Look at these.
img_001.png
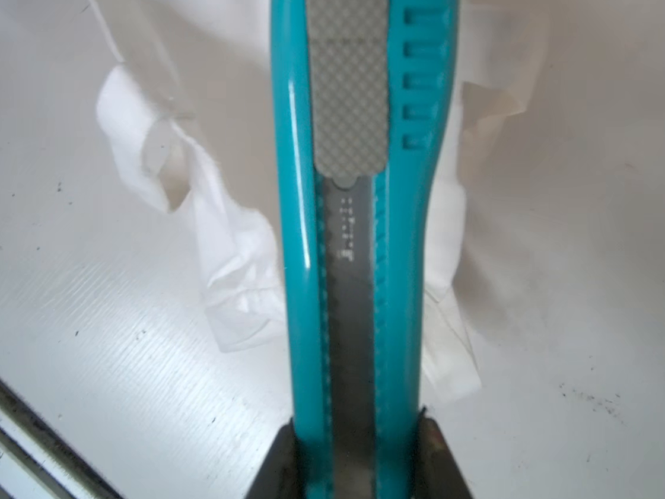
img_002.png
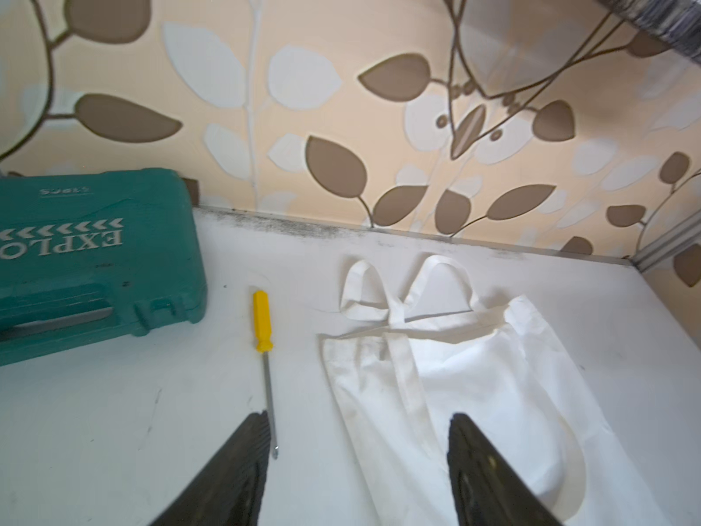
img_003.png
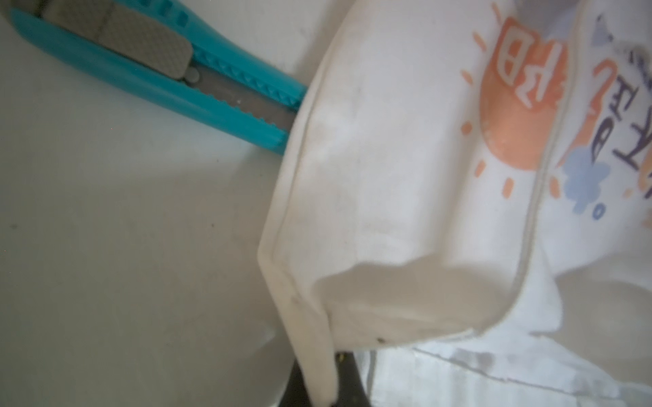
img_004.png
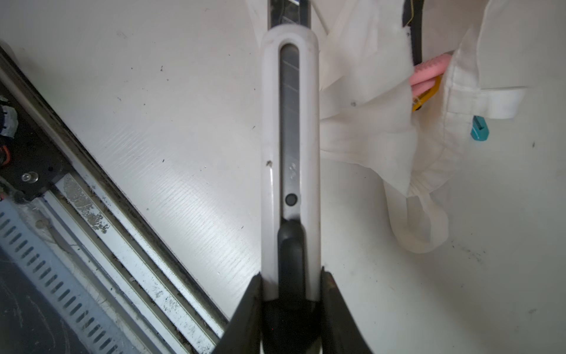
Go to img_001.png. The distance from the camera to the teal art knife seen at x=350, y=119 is 70 mm.
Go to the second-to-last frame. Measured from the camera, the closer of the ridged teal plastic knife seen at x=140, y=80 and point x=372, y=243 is the ridged teal plastic knife seen at x=140, y=80.
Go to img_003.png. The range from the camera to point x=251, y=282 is 85 mm.
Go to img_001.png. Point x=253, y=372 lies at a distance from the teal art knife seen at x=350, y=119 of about 311 mm.
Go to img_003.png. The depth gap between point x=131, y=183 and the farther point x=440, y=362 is 29 mm.
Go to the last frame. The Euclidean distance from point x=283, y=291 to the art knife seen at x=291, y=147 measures 58 mm.
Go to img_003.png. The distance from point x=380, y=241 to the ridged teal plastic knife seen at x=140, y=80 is 94 mm.
